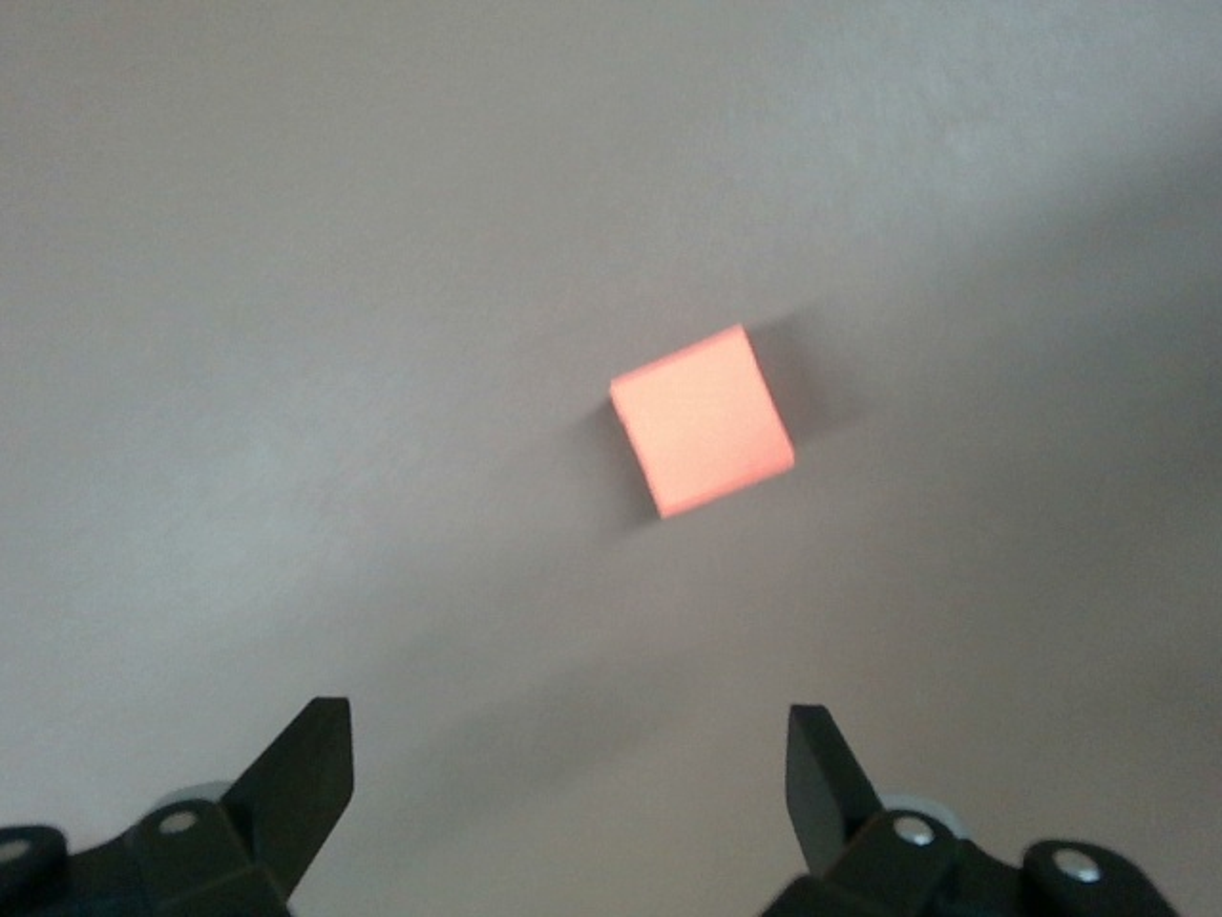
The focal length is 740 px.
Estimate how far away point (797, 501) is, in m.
0.362
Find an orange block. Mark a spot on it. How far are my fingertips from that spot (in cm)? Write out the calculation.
Where the fingertips would meet: pixel (570, 746), depth ≈ 16.4 cm
Orange block: pixel (697, 411), depth ≈ 30.0 cm
Ahead = object depth - fingertip depth = 30.0 - 16.4 = 13.6 cm
Right of the fingertips ≈ 4.3 cm
Down from the fingertips ≈ -8.4 cm
Total distance = √(ahead² + right² + down²) = √(13.6² + 4.3² + (-8.4)²) = 16.6 cm
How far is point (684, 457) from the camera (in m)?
0.303
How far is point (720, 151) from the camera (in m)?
0.342
